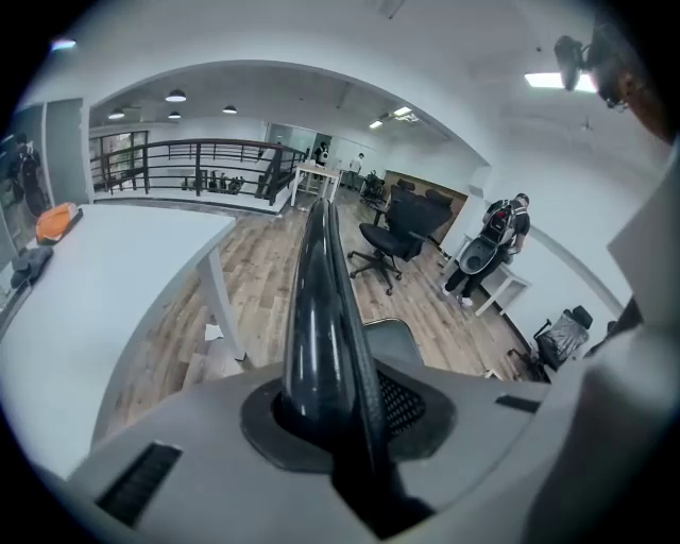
From the lens, the spot at column 305, row 208 is about 2.99 metres away.
From the lens, the spot at column 206, row 350 is about 0.71 metres away.
From the camera's viewpoint, the closer of the spot at column 411, row 313 and the spot at column 256, row 287 is the spot at column 256, row 287.
The spot at column 403, row 284 lies at roughly 1.86 metres from the camera.
In this image, the depth of the spot at column 271, row 290 is roughly 1.22 metres.
